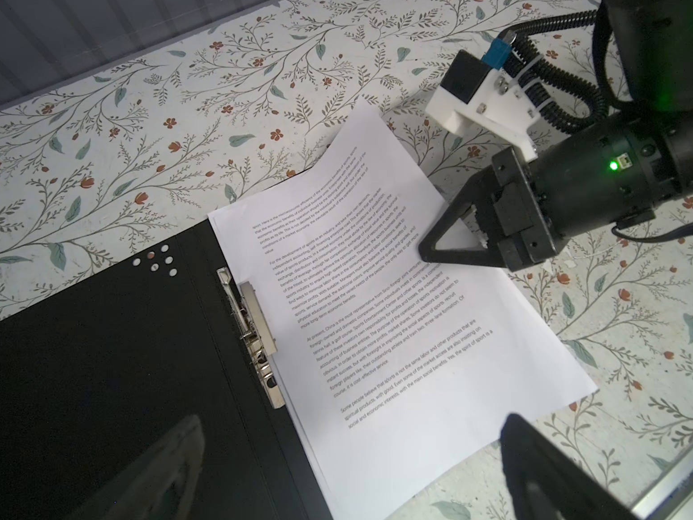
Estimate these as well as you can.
Q: What's the depth to point column 307, row 422?
(A) 36.5 centimetres
(B) 12.4 centimetres
(C) 25.5 centimetres
(D) 17.8 centimetres
A: C
Q: What's the depth to the silver metal spring clip at column 256, row 335?
(A) 27.7 centimetres
(B) 18.9 centimetres
(C) 40.5 centimetres
A: A
Q: What's the depth to point column 543, row 357?
(A) 27.1 centimetres
(B) 14.9 centimetres
(C) 88.8 centimetres
(D) 49.0 centimetres
A: A
Q: What's the depth to point column 79, row 366?
(A) 28.2 centimetres
(B) 48.6 centimetres
(C) 83.6 centimetres
A: A
Q: What's the depth to point column 337, row 62?
(A) 63.5 centimetres
(B) 42.7 centimetres
A: B
Q: What's the depth to point column 109, row 280?
(A) 10.1 centimetres
(B) 5.7 centimetres
(C) 31.3 centimetres
(D) 17.8 centimetres
A: C
